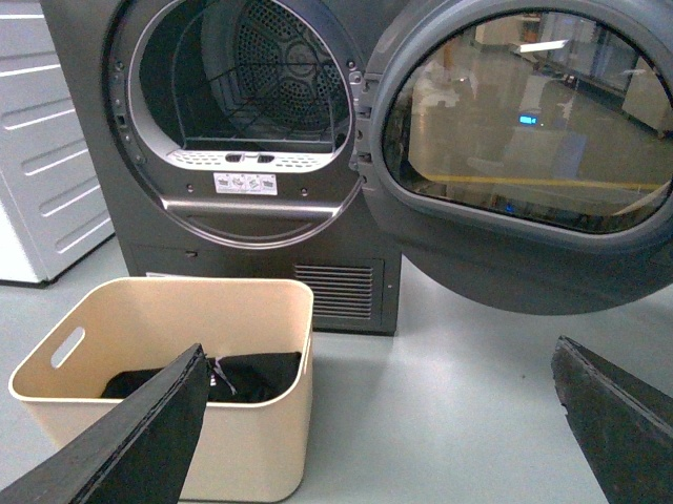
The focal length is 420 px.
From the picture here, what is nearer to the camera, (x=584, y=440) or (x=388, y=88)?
(x=584, y=440)

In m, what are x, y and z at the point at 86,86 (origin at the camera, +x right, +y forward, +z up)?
(-0.425, 0.705, 0.291)

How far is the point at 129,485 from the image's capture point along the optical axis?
6.9 cm

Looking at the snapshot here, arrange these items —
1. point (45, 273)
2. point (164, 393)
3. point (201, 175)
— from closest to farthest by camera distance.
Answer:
1. point (164, 393)
2. point (201, 175)
3. point (45, 273)

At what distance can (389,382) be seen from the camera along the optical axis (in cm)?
79.6

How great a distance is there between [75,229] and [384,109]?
966mm

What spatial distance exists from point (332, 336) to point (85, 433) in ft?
2.828

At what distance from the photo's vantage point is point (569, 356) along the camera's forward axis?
9.3 centimetres

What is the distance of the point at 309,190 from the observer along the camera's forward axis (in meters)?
0.767

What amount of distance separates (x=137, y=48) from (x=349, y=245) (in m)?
0.488

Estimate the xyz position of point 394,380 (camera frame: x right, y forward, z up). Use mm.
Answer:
(111, 798, -236)

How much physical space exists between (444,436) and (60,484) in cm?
71.3

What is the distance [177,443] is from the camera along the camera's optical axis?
0.085 meters

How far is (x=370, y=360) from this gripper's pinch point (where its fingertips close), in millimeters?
775

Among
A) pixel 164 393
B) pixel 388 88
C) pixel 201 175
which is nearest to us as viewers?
pixel 164 393

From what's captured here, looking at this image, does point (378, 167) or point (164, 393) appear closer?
point (164, 393)

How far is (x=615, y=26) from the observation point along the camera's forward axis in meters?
0.414

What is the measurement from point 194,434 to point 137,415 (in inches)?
0.68

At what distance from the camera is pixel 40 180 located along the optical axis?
101.2 cm

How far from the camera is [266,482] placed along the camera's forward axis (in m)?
0.560

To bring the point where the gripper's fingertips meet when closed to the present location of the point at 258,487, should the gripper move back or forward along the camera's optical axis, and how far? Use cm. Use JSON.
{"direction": "forward", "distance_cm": 46.4}

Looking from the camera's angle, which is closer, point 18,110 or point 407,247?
point 407,247

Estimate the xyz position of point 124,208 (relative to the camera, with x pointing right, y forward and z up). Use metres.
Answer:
(-0.421, 0.827, 0.097)

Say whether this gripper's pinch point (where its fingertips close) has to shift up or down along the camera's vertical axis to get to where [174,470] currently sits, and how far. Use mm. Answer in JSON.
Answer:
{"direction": "down", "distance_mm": 22}

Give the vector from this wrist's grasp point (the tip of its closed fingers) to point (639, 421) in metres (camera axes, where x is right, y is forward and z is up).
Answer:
(0.046, -0.027, -0.007)

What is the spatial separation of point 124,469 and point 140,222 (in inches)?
33.71

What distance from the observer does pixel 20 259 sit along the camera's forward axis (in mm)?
1023
